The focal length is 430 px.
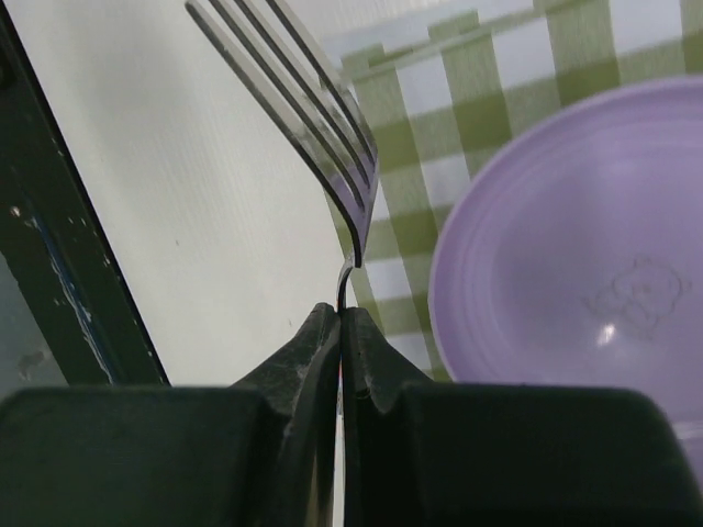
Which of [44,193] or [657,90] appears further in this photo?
[44,193]

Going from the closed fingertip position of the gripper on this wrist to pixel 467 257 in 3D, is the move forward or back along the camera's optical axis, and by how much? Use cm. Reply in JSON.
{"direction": "forward", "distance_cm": 8.3}

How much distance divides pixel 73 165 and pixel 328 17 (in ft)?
0.781

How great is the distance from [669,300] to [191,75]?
29.5 cm

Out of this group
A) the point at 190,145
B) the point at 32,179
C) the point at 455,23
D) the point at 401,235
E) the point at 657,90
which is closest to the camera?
the point at 657,90

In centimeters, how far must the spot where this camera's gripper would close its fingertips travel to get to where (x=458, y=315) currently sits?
11.4

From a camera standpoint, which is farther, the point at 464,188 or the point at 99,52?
the point at 99,52

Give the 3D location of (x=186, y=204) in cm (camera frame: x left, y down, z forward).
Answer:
(11.5, -3.9, 30.5)

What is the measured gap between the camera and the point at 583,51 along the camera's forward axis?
0.625ft

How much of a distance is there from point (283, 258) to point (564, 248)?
0.553 ft

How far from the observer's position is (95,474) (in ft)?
0.097

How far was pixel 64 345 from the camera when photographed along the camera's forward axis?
0.414m

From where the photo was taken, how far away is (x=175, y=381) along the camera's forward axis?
0.376 meters

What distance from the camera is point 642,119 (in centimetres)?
18.4

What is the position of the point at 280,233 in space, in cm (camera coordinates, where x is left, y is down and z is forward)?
(4.5, -1.8, 28.4)

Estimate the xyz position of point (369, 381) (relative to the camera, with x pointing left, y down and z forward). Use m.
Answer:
(-0.004, 0.023, 0.080)

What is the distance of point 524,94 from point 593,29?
0.121 feet

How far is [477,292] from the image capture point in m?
0.240

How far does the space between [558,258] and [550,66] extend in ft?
0.305

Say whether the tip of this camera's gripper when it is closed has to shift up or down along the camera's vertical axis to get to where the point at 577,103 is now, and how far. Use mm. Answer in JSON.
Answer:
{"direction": "up", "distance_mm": 84}

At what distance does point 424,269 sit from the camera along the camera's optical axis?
254 millimetres

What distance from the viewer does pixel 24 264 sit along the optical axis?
394mm

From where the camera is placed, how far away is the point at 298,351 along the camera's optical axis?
9.7 cm

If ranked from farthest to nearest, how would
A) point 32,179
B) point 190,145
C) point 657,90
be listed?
point 32,179 → point 190,145 → point 657,90

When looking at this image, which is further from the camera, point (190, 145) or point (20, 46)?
point (20, 46)

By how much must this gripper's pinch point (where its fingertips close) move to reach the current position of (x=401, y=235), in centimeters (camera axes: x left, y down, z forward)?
(-3.3, -3.3, 10.2)

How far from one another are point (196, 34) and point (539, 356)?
27.6 cm
